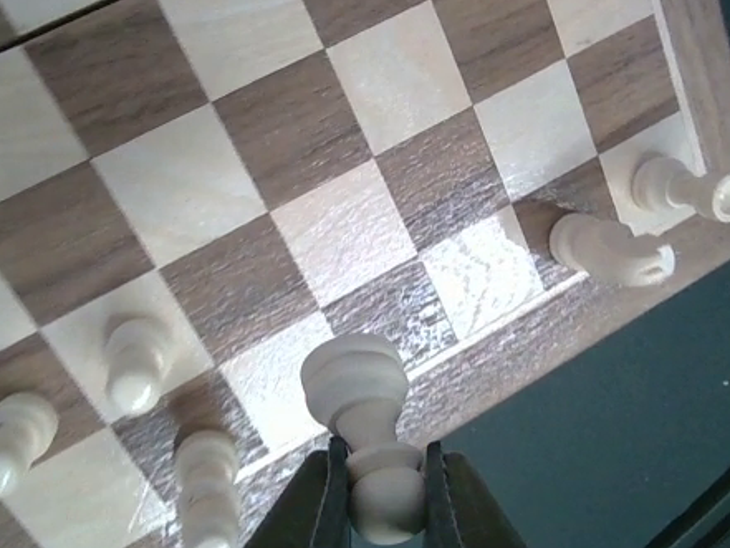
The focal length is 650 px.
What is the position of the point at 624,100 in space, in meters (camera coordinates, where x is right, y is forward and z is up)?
(0.075, 0.184, 0.050)

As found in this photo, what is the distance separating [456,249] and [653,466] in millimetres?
141

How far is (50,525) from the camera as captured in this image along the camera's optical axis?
0.17m

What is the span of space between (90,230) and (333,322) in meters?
0.07

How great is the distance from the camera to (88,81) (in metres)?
0.15

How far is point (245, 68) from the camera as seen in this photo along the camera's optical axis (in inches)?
6.08

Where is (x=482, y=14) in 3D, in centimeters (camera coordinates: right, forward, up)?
(3.1, 16.7, 6.8)

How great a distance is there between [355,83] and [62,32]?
6.7 centimetres

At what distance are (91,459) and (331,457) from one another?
0.349ft

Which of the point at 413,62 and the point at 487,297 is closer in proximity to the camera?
the point at 413,62

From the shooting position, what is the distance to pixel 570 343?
0.654 ft

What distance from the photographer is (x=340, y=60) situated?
0.524ft

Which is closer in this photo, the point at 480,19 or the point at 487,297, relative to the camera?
the point at 480,19

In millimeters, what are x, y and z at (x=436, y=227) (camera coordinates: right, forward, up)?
(20, 178, 13)

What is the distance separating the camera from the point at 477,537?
0.213 feet

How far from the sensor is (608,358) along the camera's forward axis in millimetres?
234

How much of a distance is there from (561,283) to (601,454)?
8.8 cm

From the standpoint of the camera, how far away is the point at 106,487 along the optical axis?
171 millimetres

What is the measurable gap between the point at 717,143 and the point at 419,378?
0.12 meters

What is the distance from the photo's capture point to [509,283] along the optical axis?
0.618ft

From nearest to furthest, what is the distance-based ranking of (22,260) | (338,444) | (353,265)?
(338,444), (22,260), (353,265)

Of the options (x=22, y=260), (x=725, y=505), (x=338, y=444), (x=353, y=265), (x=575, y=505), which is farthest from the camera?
(x=725, y=505)
